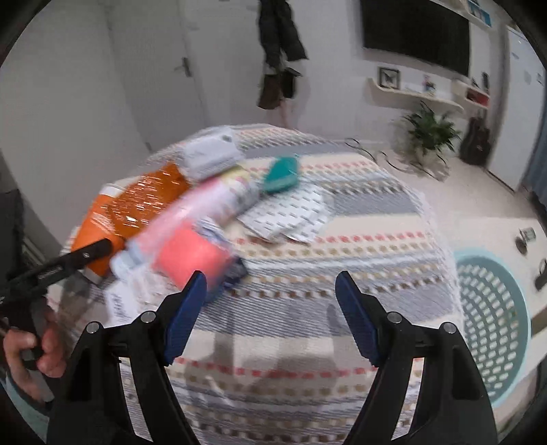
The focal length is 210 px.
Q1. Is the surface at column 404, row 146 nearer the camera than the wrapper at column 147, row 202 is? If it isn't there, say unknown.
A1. no

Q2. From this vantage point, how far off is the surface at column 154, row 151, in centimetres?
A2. Close to 200.7cm.

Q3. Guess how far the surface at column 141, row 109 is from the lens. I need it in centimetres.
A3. The camera is 161.2cm from the surface at column 141, row 109.

